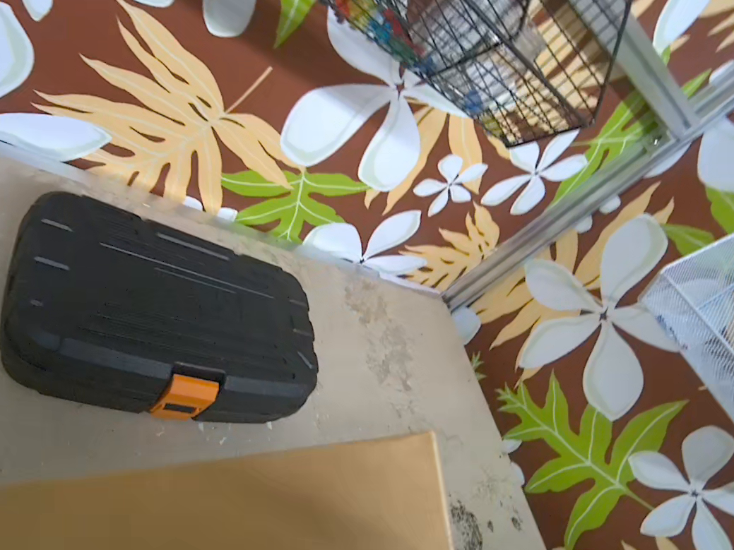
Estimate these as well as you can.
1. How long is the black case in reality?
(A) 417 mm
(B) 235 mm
B
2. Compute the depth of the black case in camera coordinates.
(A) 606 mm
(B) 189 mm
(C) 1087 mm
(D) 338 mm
D
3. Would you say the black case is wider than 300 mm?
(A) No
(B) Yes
A
